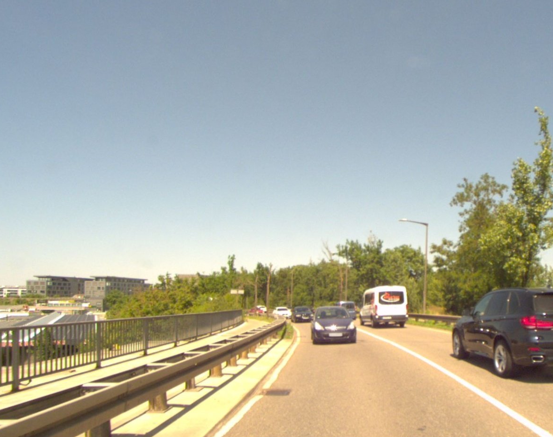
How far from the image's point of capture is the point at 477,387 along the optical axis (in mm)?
7039

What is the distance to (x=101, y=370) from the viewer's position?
10032 millimetres

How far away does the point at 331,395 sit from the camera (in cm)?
705

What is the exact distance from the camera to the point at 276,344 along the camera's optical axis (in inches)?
627

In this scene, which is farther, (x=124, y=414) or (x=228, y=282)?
(x=228, y=282)

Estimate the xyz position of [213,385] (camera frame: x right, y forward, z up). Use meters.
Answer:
(-1.13, 7.88, -3.07)

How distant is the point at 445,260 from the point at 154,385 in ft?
80.3

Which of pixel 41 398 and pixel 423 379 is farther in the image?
pixel 423 379

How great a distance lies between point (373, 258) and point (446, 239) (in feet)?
42.6

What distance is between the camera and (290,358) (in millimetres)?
12304

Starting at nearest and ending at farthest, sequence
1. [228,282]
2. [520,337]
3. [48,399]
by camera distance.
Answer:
[520,337] < [48,399] < [228,282]

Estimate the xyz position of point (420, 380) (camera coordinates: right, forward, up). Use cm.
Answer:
(299, 808, -329)

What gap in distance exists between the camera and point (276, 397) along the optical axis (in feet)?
23.8

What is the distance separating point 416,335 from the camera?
63.4ft

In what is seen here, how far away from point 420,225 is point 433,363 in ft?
92.5

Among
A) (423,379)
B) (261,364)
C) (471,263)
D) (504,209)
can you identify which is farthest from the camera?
(471,263)

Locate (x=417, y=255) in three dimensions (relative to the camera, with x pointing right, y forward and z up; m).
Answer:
(23.22, 67.14, -5.60)

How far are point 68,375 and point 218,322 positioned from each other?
11928 millimetres

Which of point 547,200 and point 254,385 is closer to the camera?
point 254,385

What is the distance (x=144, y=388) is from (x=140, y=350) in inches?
250

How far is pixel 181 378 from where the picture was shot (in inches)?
217

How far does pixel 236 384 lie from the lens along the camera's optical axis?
799cm

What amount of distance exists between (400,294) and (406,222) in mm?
13860
